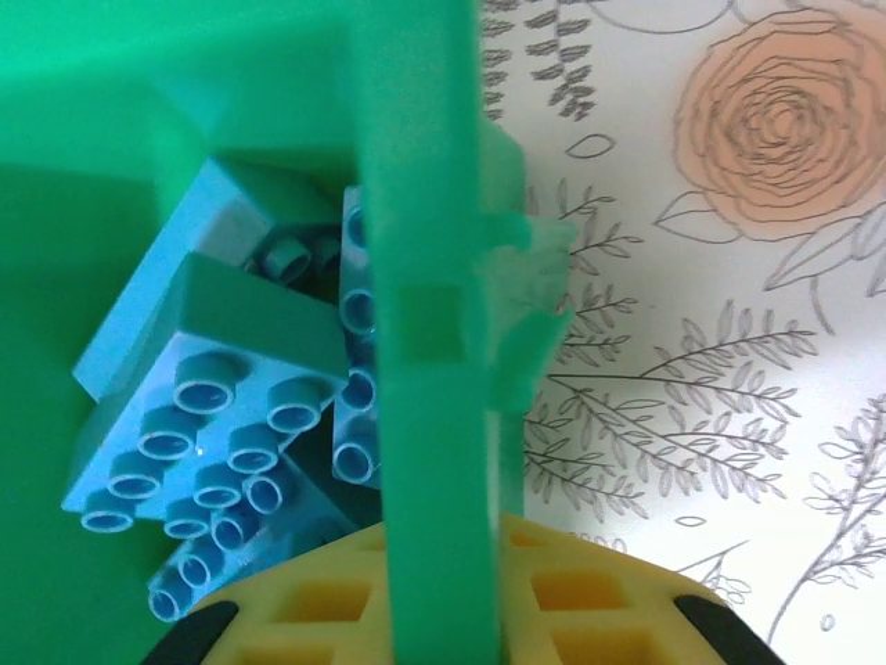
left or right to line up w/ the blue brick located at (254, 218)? Left.
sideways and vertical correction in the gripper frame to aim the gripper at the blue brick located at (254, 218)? Left 4.1cm / up 4.6cm.
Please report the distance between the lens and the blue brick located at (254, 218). About 11.3cm.
